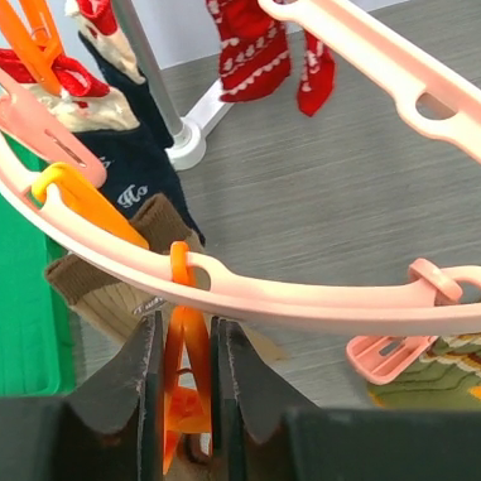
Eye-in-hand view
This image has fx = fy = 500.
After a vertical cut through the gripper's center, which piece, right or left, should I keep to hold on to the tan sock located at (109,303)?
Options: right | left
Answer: left
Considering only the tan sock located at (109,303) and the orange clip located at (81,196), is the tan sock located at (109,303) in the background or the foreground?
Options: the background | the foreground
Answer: the background
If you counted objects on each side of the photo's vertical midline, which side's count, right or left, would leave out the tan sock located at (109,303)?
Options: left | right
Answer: right
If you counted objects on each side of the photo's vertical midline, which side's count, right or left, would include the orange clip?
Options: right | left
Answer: left
